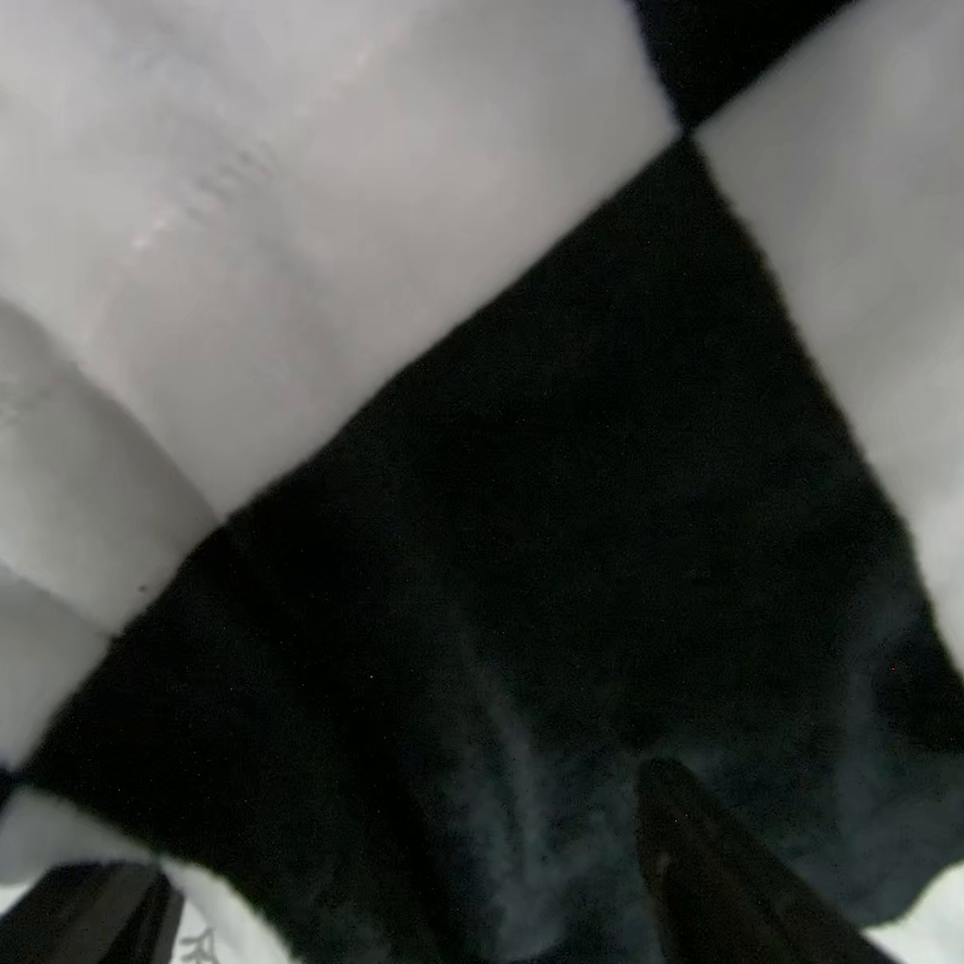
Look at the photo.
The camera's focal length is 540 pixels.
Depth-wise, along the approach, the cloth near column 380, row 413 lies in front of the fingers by 2.1 cm.
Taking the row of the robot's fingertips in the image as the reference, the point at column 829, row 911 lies below it.
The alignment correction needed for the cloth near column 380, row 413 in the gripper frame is 0.5 cm left and 5.7 cm up.
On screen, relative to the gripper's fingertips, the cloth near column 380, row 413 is higher.
